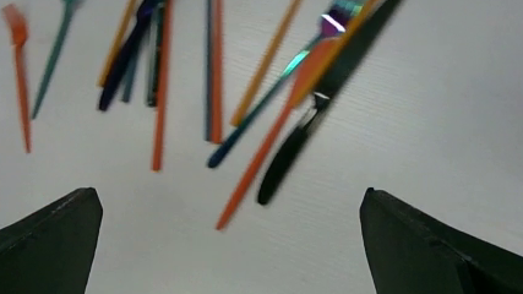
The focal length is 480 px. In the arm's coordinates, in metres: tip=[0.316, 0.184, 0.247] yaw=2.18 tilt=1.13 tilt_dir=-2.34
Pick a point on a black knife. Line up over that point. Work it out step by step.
Black knife: at (328, 96)
Going straight down, the gripper lands at: (351, 227)
Gap right in the picture ~ -0.012 m
Gap up in the picture ~ 0.107 m
Picture right, in the arm's axes = (cos(yaw), sin(yaw)) = (cos(2.18), sin(2.18)) = (-0.572, 0.820)
Picture up, in the arm's axes = (-sin(yaw), cos(yaw)) = (-0.820, -0.572)
Move = gap right * picture right + gap up * picture up = -0.012 * (-0.572, 0.820) + 0.107 * (-0.820, -0.572) = (-0.081, -0.071) m
Target = tip + move = (0.316, 0.184) + (-0.081, -0.071) = (0.235, 0.113) m
Distance to move = sqrt((-0.081)**2 + (-0.071)**2) = 0.108 m
Lined up to begin with (within 0.02 m)? 0.108 >= 0.02, so no
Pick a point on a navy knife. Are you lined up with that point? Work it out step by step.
Navy knife: at (147, 11)
Going straight down, the gripper lands at: (351, 227)
Gap right in the picture ~ -0.182 m
Gap up in the picture ~ 0.211 m
Picture right, in the arm's axes = (cos(yaw), sin(yaw)) = (cos(2.18), sin(2.18)) = (-0.572, 0.820)
Picture up, in the arm's axes = (-sin(yaw), cos(yaw)) = (-0.820, -0.572)
Move = gap right * picture right + gap up * picture up = -0.182 * (-0.572, 0.820) + 0.211 * (-0.820, -0.572) = (-0.069, -0.270) m
Target = tip + move = (0.316, 0.184) + (-0.069, -0.270) = (0.247, -0.086) m
Distance to move = sqrt((-0.069)**2 + (-0.270)**2) = 0.279 m
Lined up (within 0.02 m)? 0.279 >= 0.02, so no
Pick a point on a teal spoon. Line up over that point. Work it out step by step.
Teal spoon: at (59, 36)
Going straight down, the gripper lands at: (351, 227)
Gap right in the picture ~ -0.302 m
Gap up in the picture ~ 0.212 m
Picture right, in the arm's axes = (cos(yaw), sin(yaw)) = (cos(2.18), sin(2.18)) = (-0.572, 0.820)
Picture up, in the arm's axes = (-sin(yaw), cos(yaw)) = (-0.820, -0.572)
Move = gap right * picture right + gap up * picture up = -0.302 * (-0.572, 0.820) + 0.212 * (-0.820, -0.572) = (-0.001, -0.369) m
Target = tip + move = (0.316, 0.184) + (-0.001, -0.369) = (0.315, -0.185) m
Distance to move = sqrt((-0.001)**2 + (-0.369)**2) = 0.369 m
Lined up to begin with (within 0.02 m)? 0.369 >= 0.02, so no
